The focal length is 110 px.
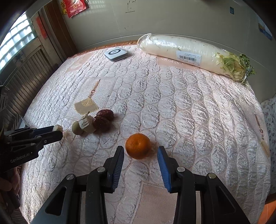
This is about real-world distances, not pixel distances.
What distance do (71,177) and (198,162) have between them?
144 millimetres

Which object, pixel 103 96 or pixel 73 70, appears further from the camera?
pixel 73 70

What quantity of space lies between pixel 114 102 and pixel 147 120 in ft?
0.247

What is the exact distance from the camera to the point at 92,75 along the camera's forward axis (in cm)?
26.2

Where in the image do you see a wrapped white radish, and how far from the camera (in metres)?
[189, 53], 0.185 metres

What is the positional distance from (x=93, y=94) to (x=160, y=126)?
6.44 inches

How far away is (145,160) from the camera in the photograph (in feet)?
0.439

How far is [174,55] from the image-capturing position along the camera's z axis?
0.694ft

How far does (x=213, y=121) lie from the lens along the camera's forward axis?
14.2cm

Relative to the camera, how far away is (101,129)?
158 mm

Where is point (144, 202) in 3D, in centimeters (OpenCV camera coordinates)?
(0.7, 10.0, 10.5)

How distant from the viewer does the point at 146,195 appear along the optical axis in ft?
0.360

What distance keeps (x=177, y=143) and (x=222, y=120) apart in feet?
0.308

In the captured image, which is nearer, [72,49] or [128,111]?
[128,111]

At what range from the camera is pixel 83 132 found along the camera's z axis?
0.171m

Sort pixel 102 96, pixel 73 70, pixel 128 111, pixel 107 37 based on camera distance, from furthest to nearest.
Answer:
pixel 107 37
pixel 73 70
pixel 102 96
pixel 128 111

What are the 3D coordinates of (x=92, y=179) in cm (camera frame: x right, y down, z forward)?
(-3.4, 4.2, 6.5)

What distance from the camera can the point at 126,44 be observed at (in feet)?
1.160
